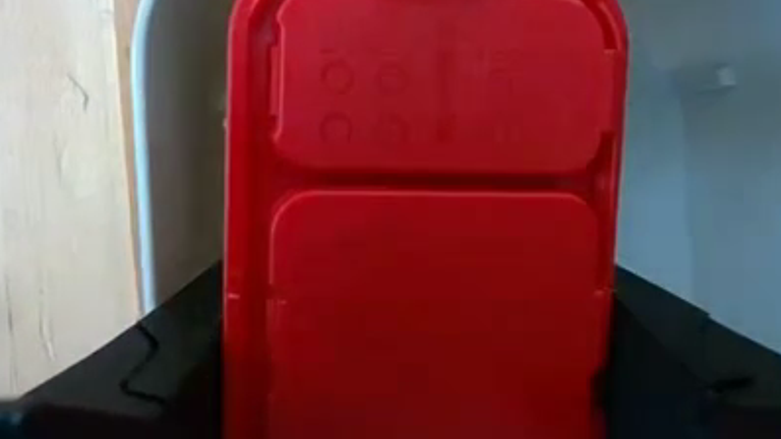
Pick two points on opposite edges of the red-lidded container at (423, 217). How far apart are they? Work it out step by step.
True size ≈ 4.5 cm
Opposite edges: (227, 220), (614, 226)
Size in pixels = √((614 - 227)² + (226 - 220)²) = 387 px
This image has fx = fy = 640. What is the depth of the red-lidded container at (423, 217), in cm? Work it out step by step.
Depth = focal length × true size / size in pixels = 640 × 4.5 / 387 = 7.4 cm
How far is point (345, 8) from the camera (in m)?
0.070
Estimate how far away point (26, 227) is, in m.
0.167
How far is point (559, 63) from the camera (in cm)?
7.2
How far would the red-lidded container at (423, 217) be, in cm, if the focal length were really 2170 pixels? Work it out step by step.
Depth = focal length × true size / size in pixels = 2170 × 4.5 / 387 = 25.2 cm
